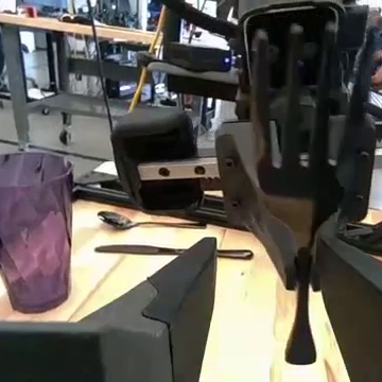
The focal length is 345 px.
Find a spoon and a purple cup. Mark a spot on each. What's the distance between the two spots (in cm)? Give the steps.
Spoon: at (114, 220), depth ≈ 53.7 cm
Purple cup: at (21, 229), depth ≈ 32.2 cm
Offset across the image ≈ 1.2 cm
Depth offset = 53.7 - 32.2 = 21.5 cm
Straight-line distance = √(offset across the image² + depth offset²) = √(1.2² + 21.5²) = 21.5 cm
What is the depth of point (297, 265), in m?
0.126
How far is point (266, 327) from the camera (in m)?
0.399
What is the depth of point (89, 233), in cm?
51.6
